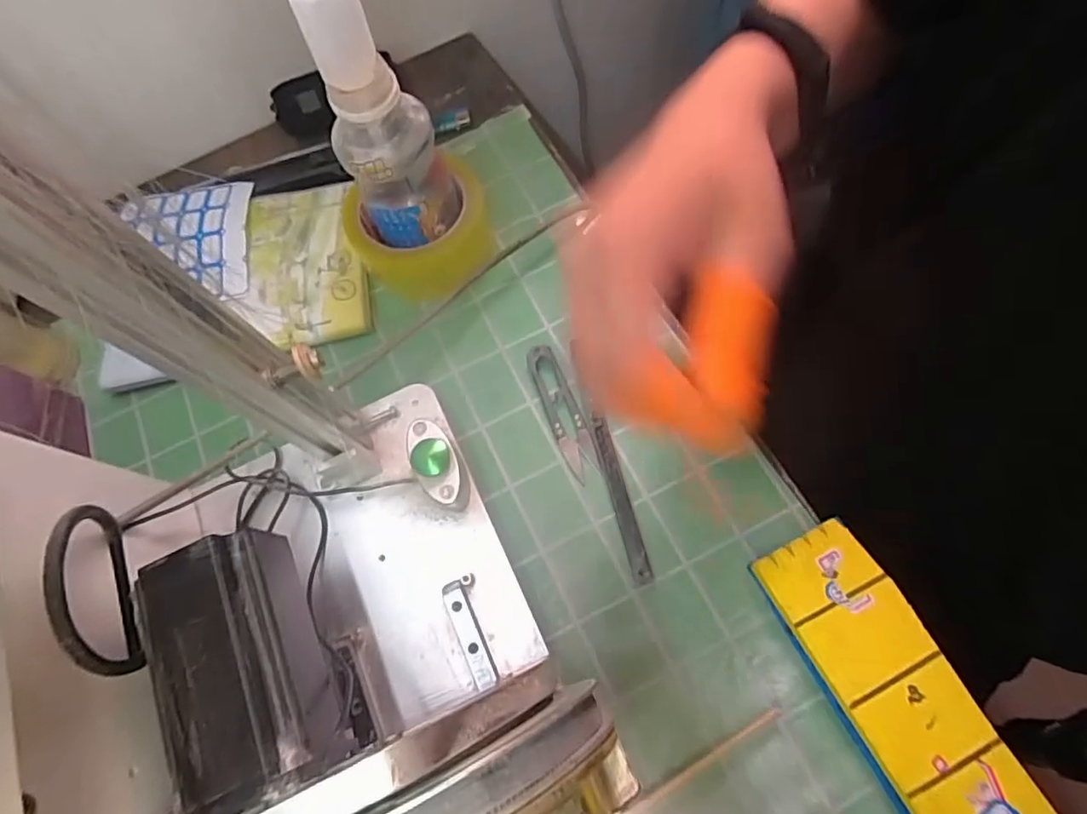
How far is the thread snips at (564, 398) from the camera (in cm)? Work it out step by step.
Endpoints: (529, 350), (584, 482)
True span ≈ 9.9 cm
Span in pixels = √((584 − 529)² + (482 − 350)²) = 143 px
Focal length ≈ 570 px
Distance = focal length × true span / span in pixels = 570 × 9.9 / 143 = 39.5 cm
